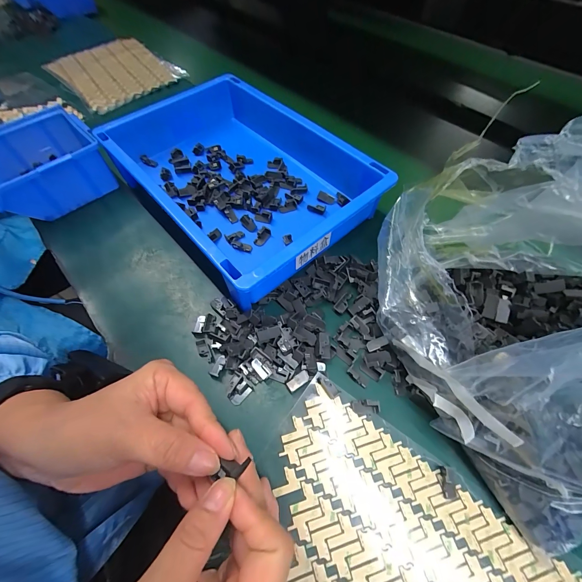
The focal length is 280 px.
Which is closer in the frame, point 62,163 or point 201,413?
point 201,413

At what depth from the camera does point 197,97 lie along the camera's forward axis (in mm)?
397

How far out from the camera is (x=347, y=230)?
1.066ft

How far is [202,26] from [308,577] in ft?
3.496

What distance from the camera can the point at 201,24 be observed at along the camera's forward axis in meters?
0.737

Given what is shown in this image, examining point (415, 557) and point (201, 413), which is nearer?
point (201, 413)

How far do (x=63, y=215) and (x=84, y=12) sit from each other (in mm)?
671

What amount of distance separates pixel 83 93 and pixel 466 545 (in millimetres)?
786

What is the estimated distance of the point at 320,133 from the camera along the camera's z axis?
33.6 cm

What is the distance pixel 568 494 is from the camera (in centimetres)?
18.1

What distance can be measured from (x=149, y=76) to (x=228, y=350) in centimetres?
57.0

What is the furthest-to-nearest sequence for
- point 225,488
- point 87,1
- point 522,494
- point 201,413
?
point 87,1
point 522,494
point 201,413
point 225,488

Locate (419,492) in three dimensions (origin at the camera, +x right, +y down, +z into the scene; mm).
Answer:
(99, 155, 219)

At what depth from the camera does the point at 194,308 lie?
0.299m

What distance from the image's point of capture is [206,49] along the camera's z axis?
0.639 m

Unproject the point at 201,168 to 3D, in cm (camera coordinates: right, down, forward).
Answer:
(-11.9, -16.4, 38.0)

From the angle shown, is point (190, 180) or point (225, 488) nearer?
point (225, 488)

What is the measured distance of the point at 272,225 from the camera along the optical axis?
33.7 centimetres

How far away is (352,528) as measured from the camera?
208 millimetres

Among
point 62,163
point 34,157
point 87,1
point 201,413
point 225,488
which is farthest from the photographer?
point 87,1

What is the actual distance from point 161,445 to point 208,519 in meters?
0.042

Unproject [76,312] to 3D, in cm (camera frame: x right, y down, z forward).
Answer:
(-39.6, 4.0, 52.5)

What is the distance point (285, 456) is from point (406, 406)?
0.113 metres
